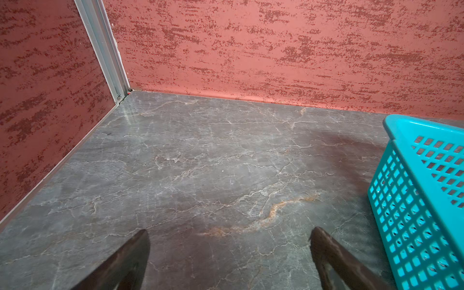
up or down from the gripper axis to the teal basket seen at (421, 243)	Down
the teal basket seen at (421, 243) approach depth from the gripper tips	3 centimetres
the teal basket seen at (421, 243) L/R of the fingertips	Right
